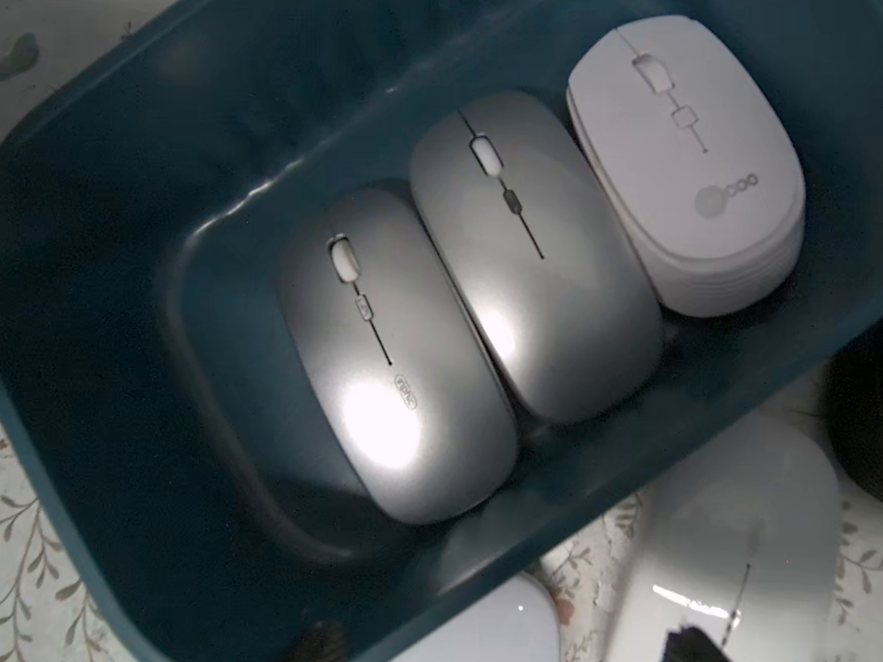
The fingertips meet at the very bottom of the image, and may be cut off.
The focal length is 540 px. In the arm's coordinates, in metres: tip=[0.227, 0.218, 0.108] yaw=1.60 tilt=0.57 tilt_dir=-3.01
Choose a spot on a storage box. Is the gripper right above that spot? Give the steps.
Storage box: pixel (95, 396)
Spot straight below the gripper: (532, 531)
Error right in the picture ≈ -0.133 m
Error up in the picture ≈ 0.044 m
Picture right, in the arm's axes = (cos(yaw), sin(yaw)) = (cos(1.60), sin(1.60)) = (-0.029, 1.000)
Picture up, in the arm's axes = (-sin(yaw), cos(yaw)) = (-1.000, -0.029)
Move = error right × picture right + error up × picture up = -0.133 × (-0.029, 1.000) + 0.044 × (-1.000, -0.029) = (-0.040, -0.134) m
Goal = tip + move = (0.227, 0.218) + (-0.040, -0.134) = (0.187, 0.084) m
Length of the move = √((-0.040)² + (-0.134)²) = 0.140 m
Lined up (within 0.02 m)? 0.140 ≥ 0.02, so no
